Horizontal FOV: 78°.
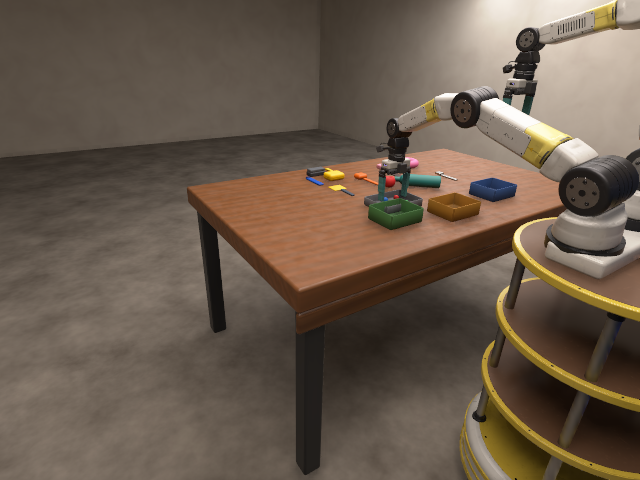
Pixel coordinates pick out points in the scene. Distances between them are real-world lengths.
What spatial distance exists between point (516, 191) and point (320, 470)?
144.4 cm

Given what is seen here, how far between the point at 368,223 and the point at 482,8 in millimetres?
4224

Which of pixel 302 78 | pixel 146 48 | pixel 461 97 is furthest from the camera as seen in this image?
pixel 302 78

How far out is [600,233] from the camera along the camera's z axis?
2.985 feet

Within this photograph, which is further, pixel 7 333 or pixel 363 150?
pixel 363 150

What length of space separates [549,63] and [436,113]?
3.61 metres

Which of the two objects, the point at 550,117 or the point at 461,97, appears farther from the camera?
the point at 550,117

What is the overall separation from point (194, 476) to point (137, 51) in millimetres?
5852

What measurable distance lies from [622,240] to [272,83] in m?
6.65

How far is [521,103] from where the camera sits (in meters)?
4.29

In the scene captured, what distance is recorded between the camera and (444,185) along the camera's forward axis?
188.7cm

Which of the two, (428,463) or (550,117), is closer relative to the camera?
(428,463)

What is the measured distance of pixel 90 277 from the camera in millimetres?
2578

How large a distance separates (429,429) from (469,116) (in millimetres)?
1209

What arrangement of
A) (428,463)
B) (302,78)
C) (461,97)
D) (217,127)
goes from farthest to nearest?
(302,78)
(217,127)
(428,463)
(461,97)

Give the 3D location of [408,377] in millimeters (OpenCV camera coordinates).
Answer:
(412, 641, 1850)

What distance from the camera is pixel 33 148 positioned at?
17.565 feet

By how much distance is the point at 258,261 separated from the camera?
1.23m

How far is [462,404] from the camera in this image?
1.72 metres

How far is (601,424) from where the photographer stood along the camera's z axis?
1106 millimetres

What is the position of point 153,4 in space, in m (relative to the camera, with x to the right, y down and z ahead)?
(-2.300, -3.254, 5.487)

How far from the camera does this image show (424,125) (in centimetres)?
133.1

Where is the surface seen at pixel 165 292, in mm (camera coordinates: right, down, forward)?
(-950, 323, 2441)
